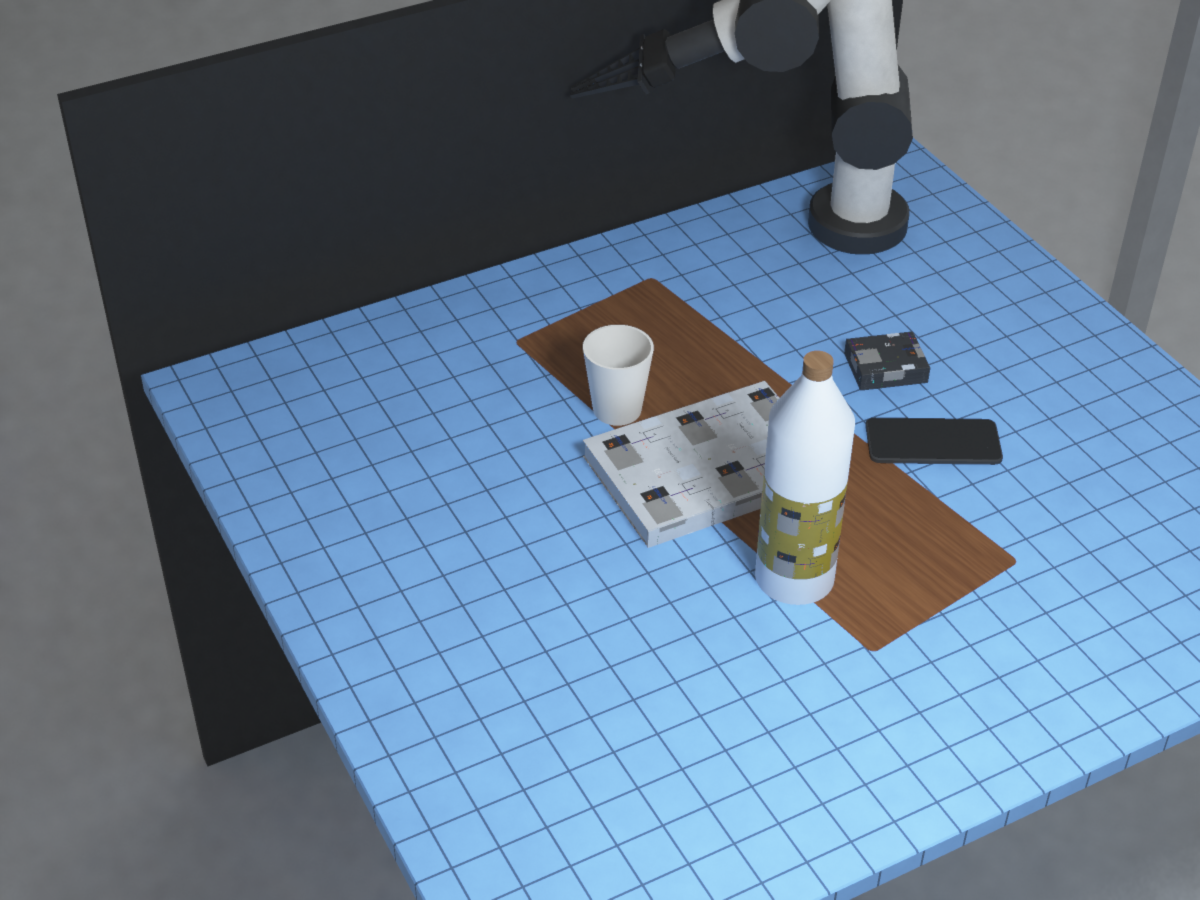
Tell me how far into the scene the bottle near [804, 486] sits, measured from the camera. (Unit: m) Tell me briefly. 1.91 m, roughly.
is the camera less than 1 m away from the book near [687, 464]
Reply YES or NO. NO
What's the z-distance of the phone near [933, 441] from the camera (m)? Tell me briefly. 2.22 m from the camera.
